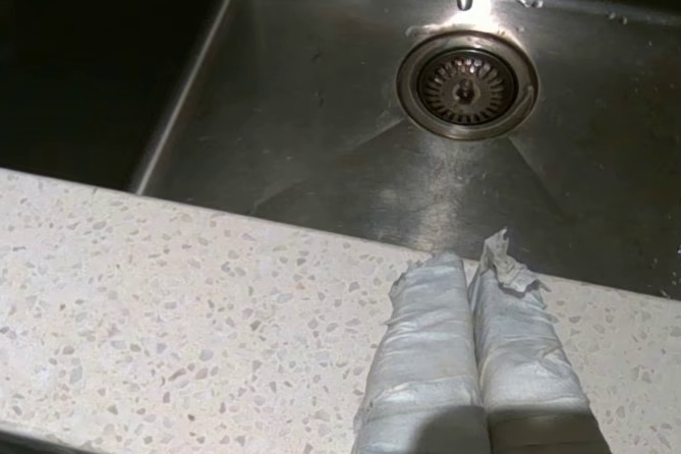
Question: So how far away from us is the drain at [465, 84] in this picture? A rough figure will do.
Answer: 54 centimeters.

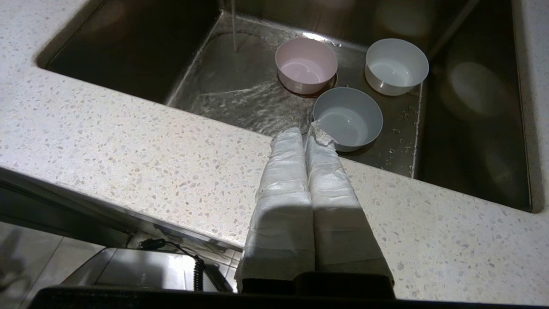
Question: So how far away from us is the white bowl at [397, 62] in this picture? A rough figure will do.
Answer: 55 centimeters.

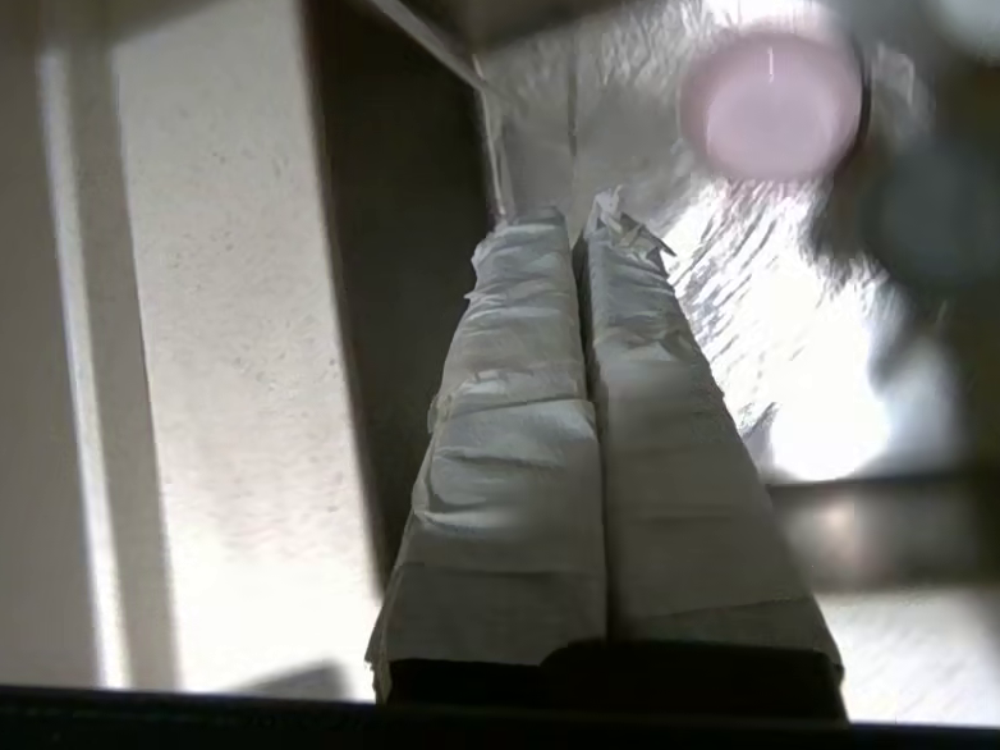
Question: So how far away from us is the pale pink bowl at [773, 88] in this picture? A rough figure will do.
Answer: 59 centimeters.

